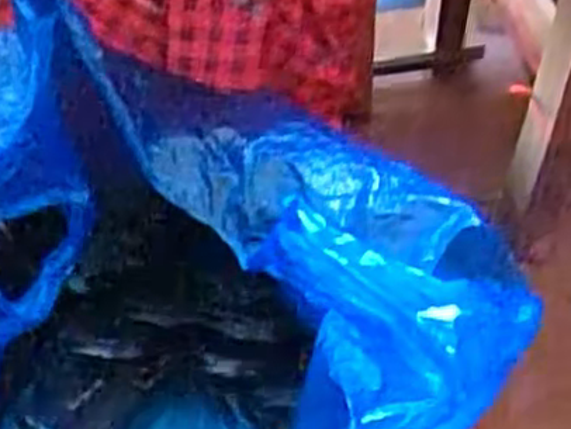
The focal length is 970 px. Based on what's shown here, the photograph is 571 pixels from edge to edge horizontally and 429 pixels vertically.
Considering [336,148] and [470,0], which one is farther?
[470,0]

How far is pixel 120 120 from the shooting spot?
0.539 m

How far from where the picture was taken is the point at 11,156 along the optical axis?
499 millimetres

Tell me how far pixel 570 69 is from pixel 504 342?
856 mm

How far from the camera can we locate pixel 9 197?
51.1 cm

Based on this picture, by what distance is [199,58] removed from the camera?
2.332 feet

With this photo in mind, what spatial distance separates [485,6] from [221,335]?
1174mm

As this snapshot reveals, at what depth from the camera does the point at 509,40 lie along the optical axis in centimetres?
171.6

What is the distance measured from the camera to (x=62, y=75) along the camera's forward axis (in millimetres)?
534

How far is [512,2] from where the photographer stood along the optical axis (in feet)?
5.310

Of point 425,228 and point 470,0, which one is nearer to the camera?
point 425,228

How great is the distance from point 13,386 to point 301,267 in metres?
0.325

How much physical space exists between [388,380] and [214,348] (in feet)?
0.652

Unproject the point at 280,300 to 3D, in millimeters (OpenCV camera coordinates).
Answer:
(-3, 52, 588)

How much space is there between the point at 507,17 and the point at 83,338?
1224 millimetres

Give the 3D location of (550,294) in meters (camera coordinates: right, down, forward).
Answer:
(0.367, 0.113, 1.369)

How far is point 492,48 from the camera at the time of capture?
5.709ft

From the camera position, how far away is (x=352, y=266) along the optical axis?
37.7 centimetres

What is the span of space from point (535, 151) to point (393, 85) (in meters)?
0.380

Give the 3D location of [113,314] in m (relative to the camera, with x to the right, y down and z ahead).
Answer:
(-0.112, 0.065, 0.622)
